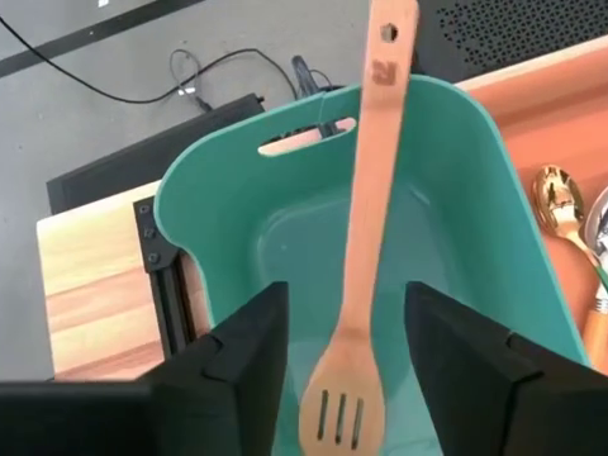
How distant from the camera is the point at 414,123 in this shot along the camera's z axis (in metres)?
0.24

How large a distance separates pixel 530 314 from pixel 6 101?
6.075 ft

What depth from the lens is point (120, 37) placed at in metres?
1.47

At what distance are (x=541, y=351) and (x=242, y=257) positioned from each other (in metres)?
0.26

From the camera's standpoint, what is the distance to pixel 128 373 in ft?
1.11

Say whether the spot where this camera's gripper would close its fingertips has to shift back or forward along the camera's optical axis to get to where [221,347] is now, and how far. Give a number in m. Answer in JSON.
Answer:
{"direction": "back", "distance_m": 0.040}

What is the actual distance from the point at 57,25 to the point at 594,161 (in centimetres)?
180.7

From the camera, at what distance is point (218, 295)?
0.27m

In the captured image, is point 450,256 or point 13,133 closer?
point 450,256

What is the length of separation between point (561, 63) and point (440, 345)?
0.27 m

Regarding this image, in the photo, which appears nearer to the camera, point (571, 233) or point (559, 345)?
point (559, 345)

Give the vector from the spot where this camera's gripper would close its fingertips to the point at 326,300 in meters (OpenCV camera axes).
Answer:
(0.005, 0.036, 0.206)

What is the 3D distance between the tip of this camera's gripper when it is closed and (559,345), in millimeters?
140

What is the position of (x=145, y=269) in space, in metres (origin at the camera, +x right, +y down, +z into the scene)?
(-0.127, 0.033, 0.329)

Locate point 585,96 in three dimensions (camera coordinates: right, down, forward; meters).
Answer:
(0.212, -0.099, 0.303)

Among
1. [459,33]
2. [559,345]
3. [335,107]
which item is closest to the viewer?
[559,345]

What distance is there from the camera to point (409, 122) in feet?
0.79

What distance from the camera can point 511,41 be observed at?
0.49 metres

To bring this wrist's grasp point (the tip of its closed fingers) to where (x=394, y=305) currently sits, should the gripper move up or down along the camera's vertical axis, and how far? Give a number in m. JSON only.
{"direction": "down", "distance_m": 0.038}

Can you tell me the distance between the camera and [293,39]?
1334mm

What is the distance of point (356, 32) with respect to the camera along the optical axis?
51.11 inches

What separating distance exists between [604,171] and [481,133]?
0.521 ft

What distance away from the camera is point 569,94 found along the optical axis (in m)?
0.30

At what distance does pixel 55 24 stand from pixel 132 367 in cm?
166.7

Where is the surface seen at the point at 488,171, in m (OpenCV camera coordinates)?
(0.098, -0.030, 0.216)

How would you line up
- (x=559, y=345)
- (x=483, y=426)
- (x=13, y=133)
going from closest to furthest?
1. (x=483, y=426)
2. (x=559, y=345)
3. (x=13, y=133)

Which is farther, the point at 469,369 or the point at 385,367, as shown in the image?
the point at 385,367
